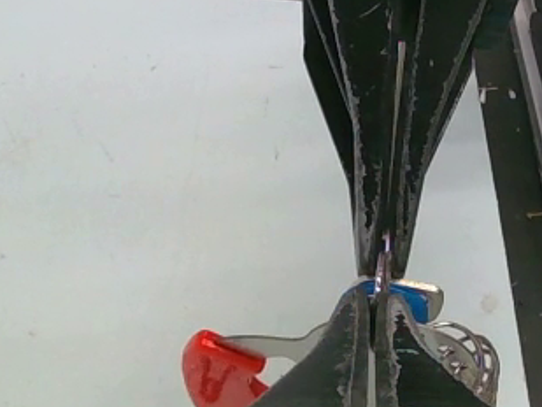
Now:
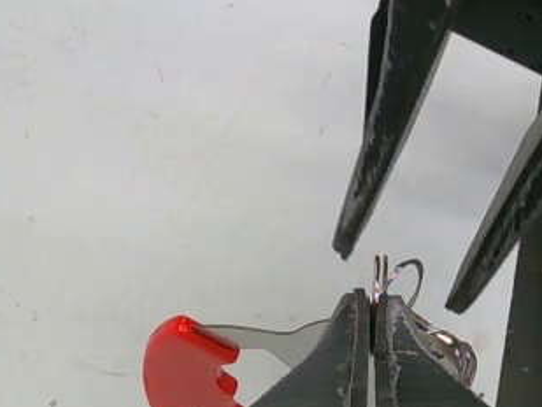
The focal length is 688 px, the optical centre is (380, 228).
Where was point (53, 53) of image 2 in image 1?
[2, 171]
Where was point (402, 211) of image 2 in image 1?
hidden
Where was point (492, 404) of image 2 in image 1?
[518, 358]
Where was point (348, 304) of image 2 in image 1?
on the gripper
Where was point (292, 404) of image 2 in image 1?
on the gripper
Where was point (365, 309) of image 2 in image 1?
on the gripper
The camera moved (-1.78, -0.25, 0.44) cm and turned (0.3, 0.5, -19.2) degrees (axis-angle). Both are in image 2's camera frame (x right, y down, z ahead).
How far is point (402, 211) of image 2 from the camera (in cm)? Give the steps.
Same point in image 1: hidden, so can't triangulate
Depth ~ 49.8 cm
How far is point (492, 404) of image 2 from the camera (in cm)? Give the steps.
Same point in image 1: (518, 358)
Lens distortion: small
Without the rotation = (518, 358) rotated by (-0.3, -0.5, 19.2) degrees = (461, 399)
Shift in x = 461 - 492 = -31 px
Pixels from centre = 461 - 380 = 81 px
Depth = (focal length * move right - pixels from centre * move ahead) / shift = (688 * (-1.78) - 81 * 0.44) / (-31) = (-1224.64 - 35.64) / (-31) = -1260.28 / (-31) = 40.7 cm
